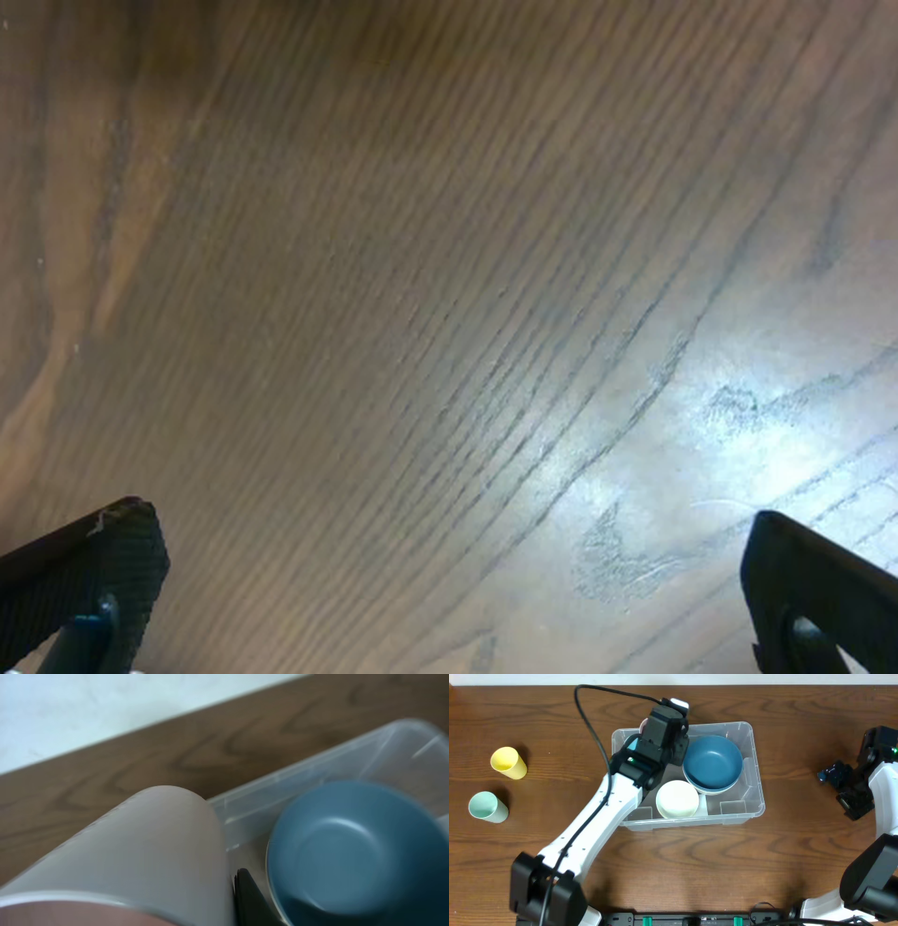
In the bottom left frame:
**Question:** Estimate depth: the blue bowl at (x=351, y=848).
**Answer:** 0.268 m

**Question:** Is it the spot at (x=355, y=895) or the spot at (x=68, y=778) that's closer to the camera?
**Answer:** The spot at (x=355, y=895)

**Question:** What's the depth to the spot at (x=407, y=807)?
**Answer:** 0.223 m

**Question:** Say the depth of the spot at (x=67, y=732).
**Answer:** 0.372 m

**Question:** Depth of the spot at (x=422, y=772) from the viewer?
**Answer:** 0.239 m

